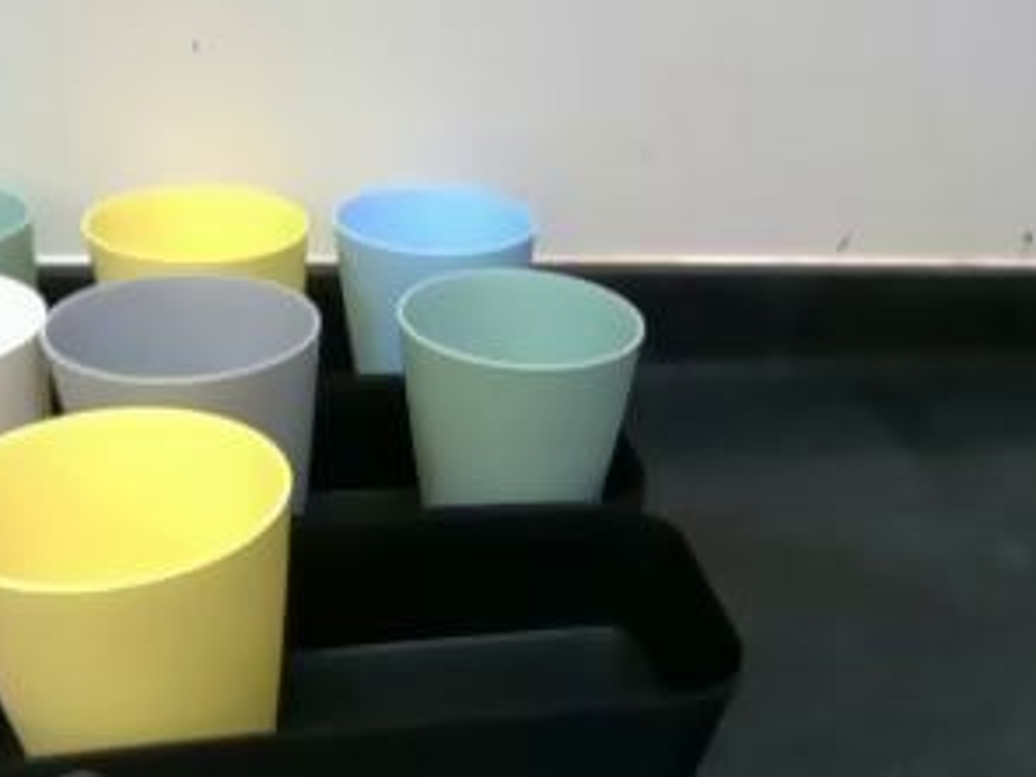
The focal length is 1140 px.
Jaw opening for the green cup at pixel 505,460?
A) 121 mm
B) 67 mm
B

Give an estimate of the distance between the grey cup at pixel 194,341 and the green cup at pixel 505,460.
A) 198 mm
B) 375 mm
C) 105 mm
C

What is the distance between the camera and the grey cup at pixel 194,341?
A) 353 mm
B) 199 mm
A

